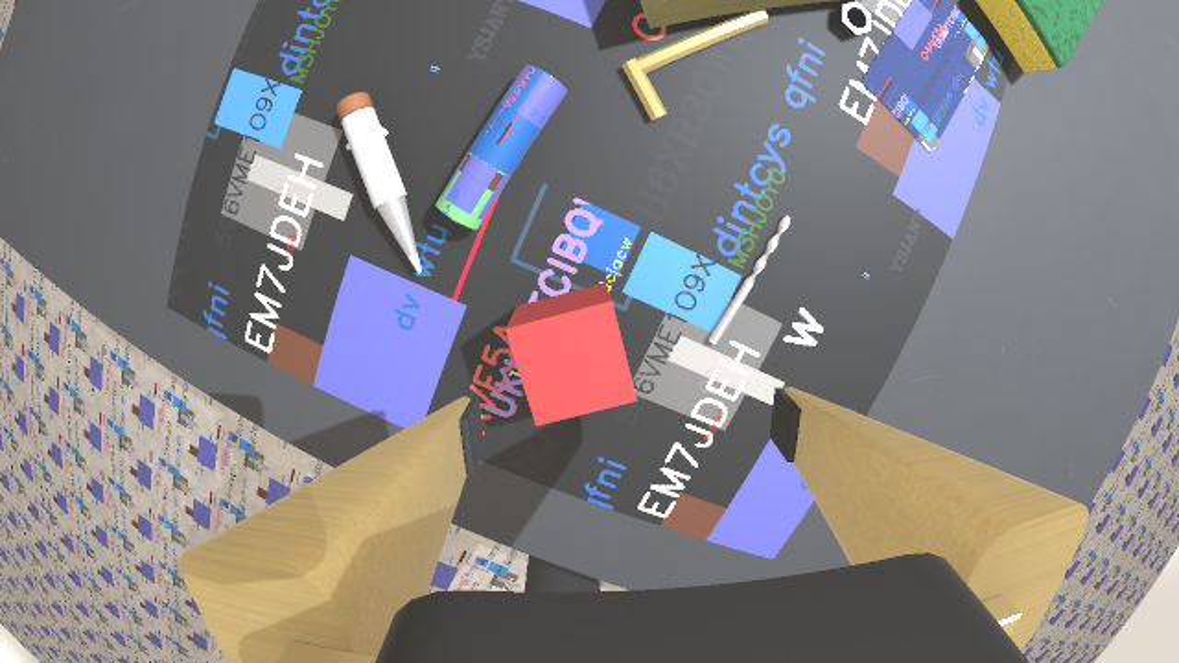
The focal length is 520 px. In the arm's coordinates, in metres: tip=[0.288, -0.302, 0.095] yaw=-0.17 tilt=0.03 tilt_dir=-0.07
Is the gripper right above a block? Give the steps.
Block: at (570, 354)
Where the gripper would land: (615, 359)
Gap right in the picture ≈ -0.018 m
Gap up in the picture ≈ 0.003 m
Picture right, in the arm's axes = (cos(yaw), sin(yaw)) = (cos(-0.17), sin(-0.17)) = (0.986, -0.169)
Picture up, in the arm's axes = (-sin(yaw), cos(yaw)) = (0.169, 0.986)
Move = gap right × picture right + gap up × picture up = -0.018 × (0.986, -0.169) + 0.003 × (0.169, 0.986) = (-0.017, 0.006) m
New position = tip + move = (0.288, -0.302) + (-0.017, 0.006) = (0.271, -0.296) m
Length of the move = √((-0.017)² + 0.006²) = 0.018 m
Lined up (within 0.02 m)? 0.018 < 0.02, so yes
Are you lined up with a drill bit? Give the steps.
Drill bit: at (747, 284)
Where the gripper would land: (615, 359)
Gap right in the picture ≈ 0.063 m
Gap up in the picture ≈ 0.021 m
Picture right, in the arm's axes = (cos(yaw), sin(yaw)) = (cos(-0.17), sin(-0.17)) = (0.986, -0.169)
Picture up, in the arm's axes = (-sin(yaw), cos(yaw)) = (0.169, 0.986)
Move = gap right × picture right + gap up × picture up = 0.063 × (0.986, -0.169) + 0.021 × (0.169, 0.986) = (0.066, 0.010) m
New position = tip + move = (0.288, -0.302) + (0.066, 0.010) = (0.354, -0.292) m
Length of the move = √(0.066² + 0.010²) = 0.067 m
Lined up (within 0.02 m)? 0.067 ≥ 0.02, so no
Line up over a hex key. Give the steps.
Hex key: at (682, 50)
Where the gripper would land: (615, 359)
Gap right in the picture ≈ 0.034 m
Gap up in the picture ≈ 0.126 m
Picture right, in the arm's axes = (cos(yaw), sin(yaw)) = (cos(-0.17), sin(-0.17)) = (0.986, -0.169)
Picture up, in the arm's axes = (-sin(yaw), cos(yaw)) = (0.169, 0.986)
Move = gap right × picture right + gap up × picture up = 0.034 × (0.986, -0.169) + 0.126 × (0.169, 0.986) = (0.055, 0.118) m
New position = tip + move = (0.288, -0.302) + (0.055, 0.118) = (0.343, -0.184) m
Length of the move = √(0.055² + 0.118²) = 0.130 m
Lined up already (within 0.02 m)? 0.130 ≥ 0.02, so no
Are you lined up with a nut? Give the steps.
Nut: at (859, 15)
Where the gripper would land: (615, 359)
Gap right in the picture ≈ 0.126 m
Gap up in the picture ≈ 0.154 m
Picture right, in the arm's axes = (cos(yaw), sin(yaw)) = (cos(-0.17), sin(-0.17)) = (0.986, -0.169)
Picture up, in the arm's axes = (-sin(yaw), cos(yaw)) = (0.169, 0.986)
Move = gap right × picture right + gap up × picture up = 0.126 × (0.986, -0.169) + 0.154 × (0.169, 0.986) = (0.150, 0.131) m
New position = tip + move = (0.288, -0.302) + (0.150, 0.131) = (0.438, -0.171) m
Length of the move = √(0.150² + 0.131²) = 0.199 m
Lined up (within 0.02 m)? 0.199 ≥ 0.02, so no
